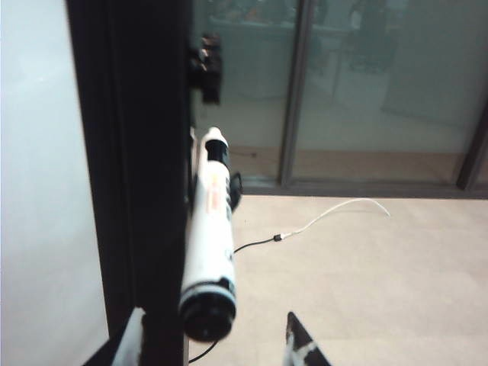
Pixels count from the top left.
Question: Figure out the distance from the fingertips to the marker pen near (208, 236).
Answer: 0.9 in

